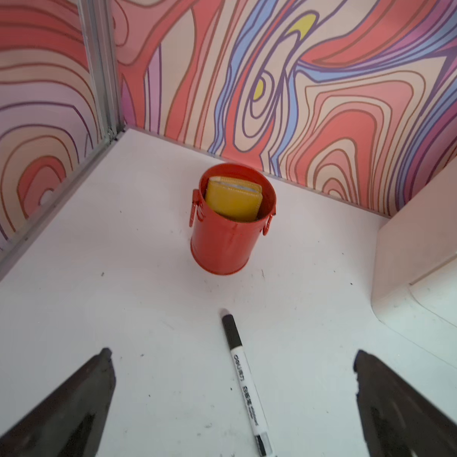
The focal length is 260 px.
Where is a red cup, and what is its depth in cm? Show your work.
Pixel: (223, 238)
Edges: (225, 274), (239, 165)
Span in pixels = sqrt((239 - 225)**2 + (274 - 165)**2) = 110 px
Actual span ~ 13.9 cm
Distance = focal length * actual span / span in pixels = 260 * 13.9 / 110 = 32.9 cm
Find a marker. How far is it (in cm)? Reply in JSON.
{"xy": [258, 425], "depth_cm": 25.6}
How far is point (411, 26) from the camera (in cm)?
34.7
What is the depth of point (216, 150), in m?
0.52
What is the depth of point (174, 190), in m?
0.43
